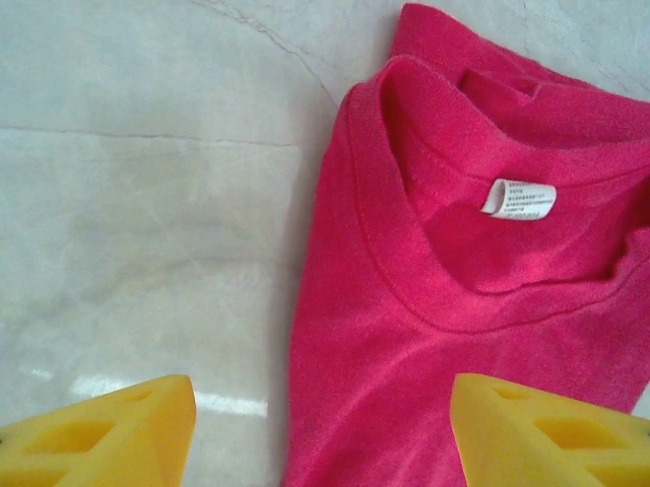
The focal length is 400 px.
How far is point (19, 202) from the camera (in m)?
0.123
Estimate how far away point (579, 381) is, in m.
0.221
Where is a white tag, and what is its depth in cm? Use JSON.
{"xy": [515, 200], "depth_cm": 15.5}
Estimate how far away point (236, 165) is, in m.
0.145
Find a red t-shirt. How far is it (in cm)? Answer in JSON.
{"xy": [425, 289], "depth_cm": 15.3}
